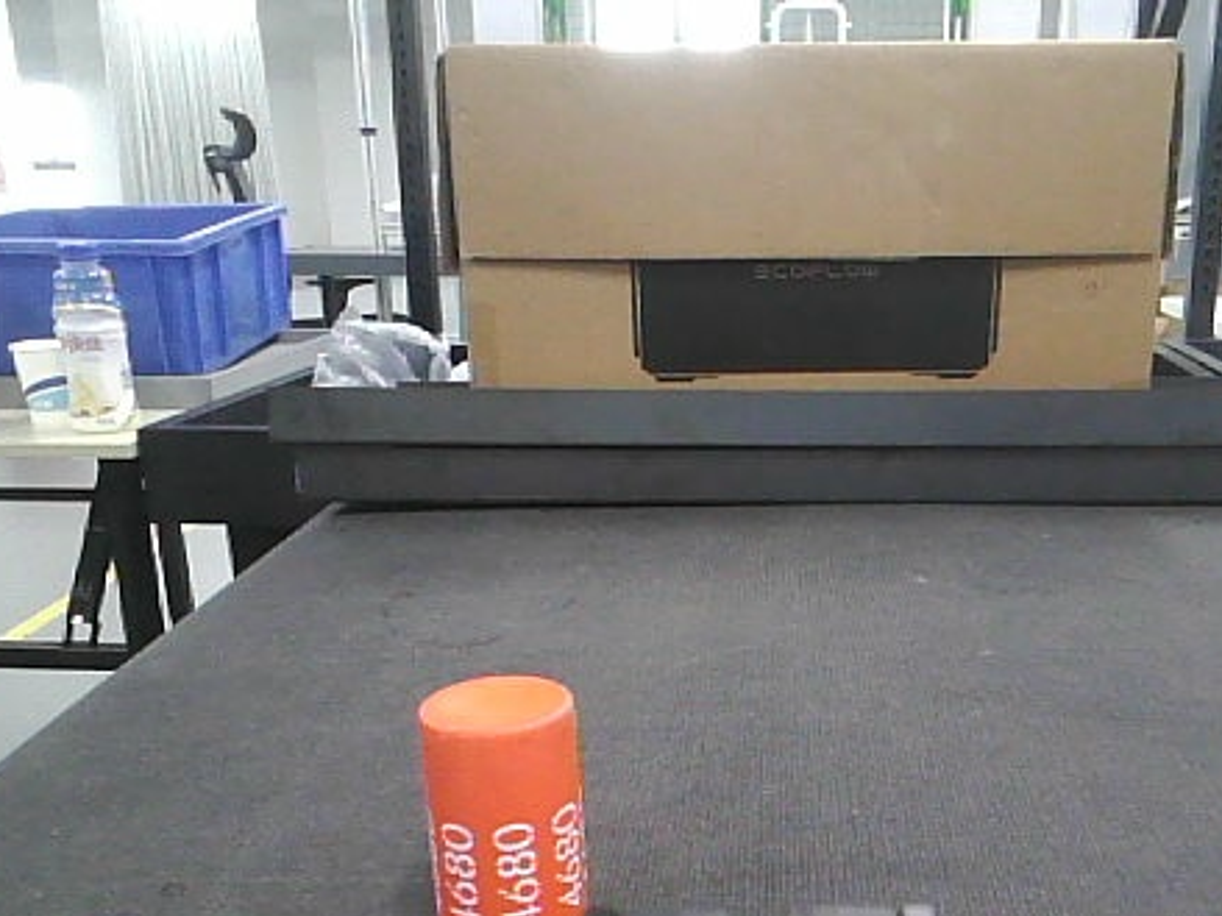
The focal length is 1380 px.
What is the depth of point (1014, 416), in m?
0.904
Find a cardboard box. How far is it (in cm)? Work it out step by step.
Pixel: (908, 215)
Opposite edges: (457, 215), (1167, 215)
Apparent span = 1167 - 457 = 710 px
True span ~ 45.9 cm
Distance = focal length * true span / apparent span = 1380 * 45.9 / 710 = 89.2 cm
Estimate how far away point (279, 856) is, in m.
0.489
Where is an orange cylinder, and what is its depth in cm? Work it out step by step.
Pixel: (499, 736)
Opposite edges: (429, 832), (581, 818)
Apparent span = sqrt((581 - 429)**2 + (832 - 818)**2) = 153 px
True span ~ 4.4 cm
Distance = focal length * true span / apparent span = 1380 * 4.4 / 153 = 39.7 cm
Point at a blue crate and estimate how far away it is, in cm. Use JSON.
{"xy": [201, 277], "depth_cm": 154.0}
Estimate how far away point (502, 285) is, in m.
0.910
